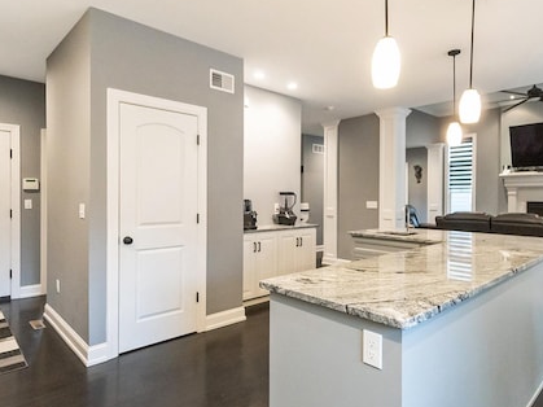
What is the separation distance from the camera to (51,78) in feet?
12.2

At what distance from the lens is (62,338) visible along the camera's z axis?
3.34 m

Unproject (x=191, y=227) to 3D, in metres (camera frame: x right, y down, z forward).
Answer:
(-0.75, 0.22, 3.43)

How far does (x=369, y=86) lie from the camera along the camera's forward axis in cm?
479

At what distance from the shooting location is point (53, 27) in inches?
124

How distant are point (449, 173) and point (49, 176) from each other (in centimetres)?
825

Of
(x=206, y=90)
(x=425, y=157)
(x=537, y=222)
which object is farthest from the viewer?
(x=425, y=157)

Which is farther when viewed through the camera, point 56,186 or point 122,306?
point 56,186

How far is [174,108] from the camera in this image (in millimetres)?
3276

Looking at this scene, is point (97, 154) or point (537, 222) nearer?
point (97, 154)

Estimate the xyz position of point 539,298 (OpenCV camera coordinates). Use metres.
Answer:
(1.81, 0.64, 2.40)

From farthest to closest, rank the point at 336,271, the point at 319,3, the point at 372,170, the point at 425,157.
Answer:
the point at 425,157
the point at 372,170
the point at 319,3
the point at 336,271

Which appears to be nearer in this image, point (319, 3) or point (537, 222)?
point (319, 3)

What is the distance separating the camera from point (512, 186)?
7345 mm

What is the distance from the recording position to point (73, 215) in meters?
3.14

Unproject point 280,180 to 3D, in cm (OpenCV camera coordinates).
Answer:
(13, -33, 511)

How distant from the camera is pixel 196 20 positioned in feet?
9.79

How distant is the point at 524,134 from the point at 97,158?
7.75 meters

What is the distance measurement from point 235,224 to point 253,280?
0.90 m

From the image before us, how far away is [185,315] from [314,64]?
2945 mm

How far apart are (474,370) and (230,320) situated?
8.48 ft

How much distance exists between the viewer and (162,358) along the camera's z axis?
9.80ft

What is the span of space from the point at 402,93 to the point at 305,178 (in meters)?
3.46
